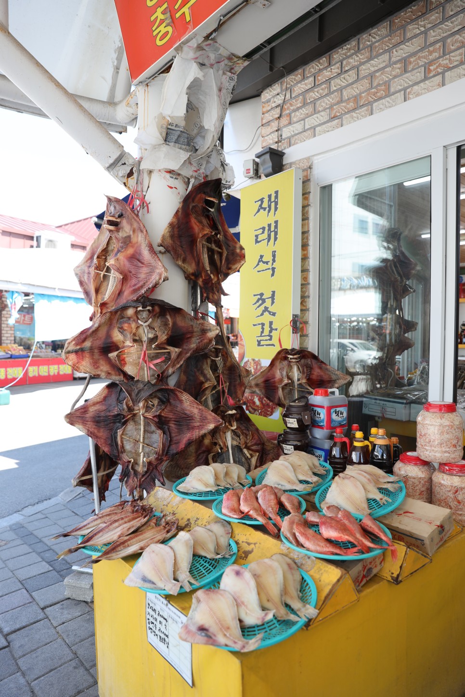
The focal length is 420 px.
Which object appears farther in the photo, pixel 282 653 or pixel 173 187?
pixel 173 187

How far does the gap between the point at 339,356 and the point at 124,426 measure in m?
2.21

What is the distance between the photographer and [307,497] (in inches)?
83.0

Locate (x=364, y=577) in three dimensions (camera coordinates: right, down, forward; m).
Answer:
(0.47, 0.82, 1.51)

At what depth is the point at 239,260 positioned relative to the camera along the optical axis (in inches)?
111

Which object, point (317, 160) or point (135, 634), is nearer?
point (135, 634)

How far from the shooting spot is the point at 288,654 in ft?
4.17

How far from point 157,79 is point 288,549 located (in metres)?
2.70

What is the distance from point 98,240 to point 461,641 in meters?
2.79

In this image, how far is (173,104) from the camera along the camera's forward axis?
241 centimetres

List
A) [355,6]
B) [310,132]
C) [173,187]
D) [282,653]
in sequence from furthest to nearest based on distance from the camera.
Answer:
[310,132]
[355,6]
[173,187]
[282,653]

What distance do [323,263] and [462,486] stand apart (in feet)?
7.86

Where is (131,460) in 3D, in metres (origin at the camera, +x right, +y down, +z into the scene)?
(-0.56, 0.62, 2.35)

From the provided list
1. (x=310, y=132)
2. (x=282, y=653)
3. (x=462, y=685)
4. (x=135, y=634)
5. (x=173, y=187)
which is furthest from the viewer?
(x=310, y=132)

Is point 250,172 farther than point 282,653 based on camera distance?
Yes

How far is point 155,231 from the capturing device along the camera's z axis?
2.68m

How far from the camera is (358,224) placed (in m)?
3.65

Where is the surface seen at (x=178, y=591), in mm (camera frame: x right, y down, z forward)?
(-182, 817, 1419)

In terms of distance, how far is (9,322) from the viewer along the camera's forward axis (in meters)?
12.8

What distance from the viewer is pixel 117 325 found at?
7.66ft

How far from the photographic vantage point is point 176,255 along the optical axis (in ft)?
8.38

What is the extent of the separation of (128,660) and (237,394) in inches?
60.5

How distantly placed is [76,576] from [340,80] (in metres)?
4.44
